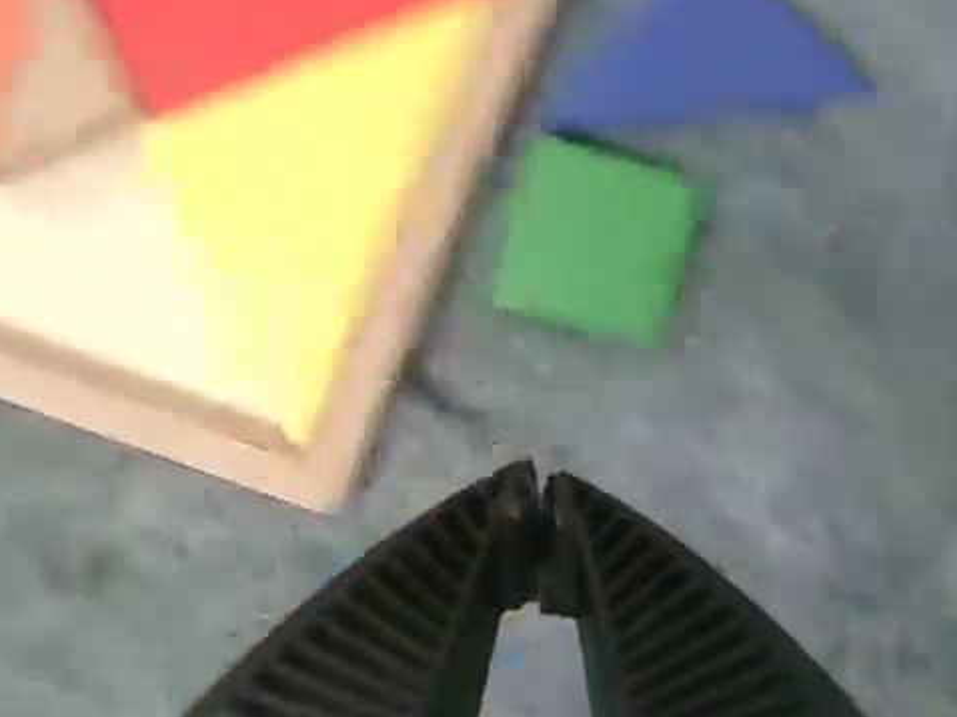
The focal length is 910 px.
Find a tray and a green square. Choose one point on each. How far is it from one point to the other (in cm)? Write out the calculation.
Tray: at (369, 411), depth ~ 18.3 cm
Green square: at (597, 239), depth ~ 17.9 cm
Difference in the image plane ~ 5.7 cm
Depth difference = 18.3 - 17.9 = 0.4 cm
Straight-line distance = sqrt(difference in the image plane**2 + depth difference**2) = sqrt(5.7**2 + 0.4**2) = 5.7 cm
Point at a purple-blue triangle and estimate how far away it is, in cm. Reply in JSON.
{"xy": [705, 41], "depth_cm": 17.2}
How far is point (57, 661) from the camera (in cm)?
20.0
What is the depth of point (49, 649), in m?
0.199
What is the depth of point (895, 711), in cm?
20.6
